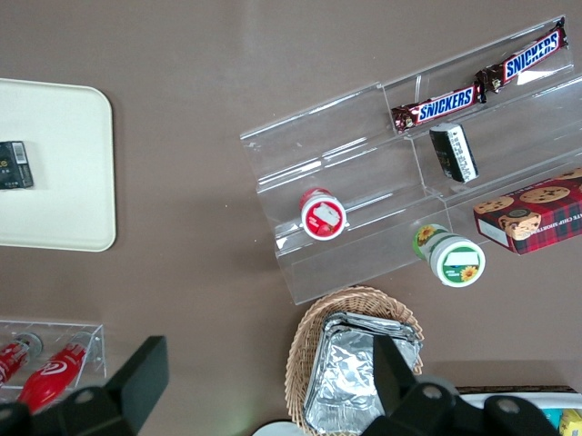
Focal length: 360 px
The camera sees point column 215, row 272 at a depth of 24.4 inches.
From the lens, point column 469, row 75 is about 21.7 inches away.
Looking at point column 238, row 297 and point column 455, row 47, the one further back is point column 238, row 297.
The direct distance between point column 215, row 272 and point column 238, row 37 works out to 14.7 inches.
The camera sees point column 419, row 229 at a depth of 17.5 inches.
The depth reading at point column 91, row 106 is 21.8 inches.
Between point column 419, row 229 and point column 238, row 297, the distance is 13.3 inches.
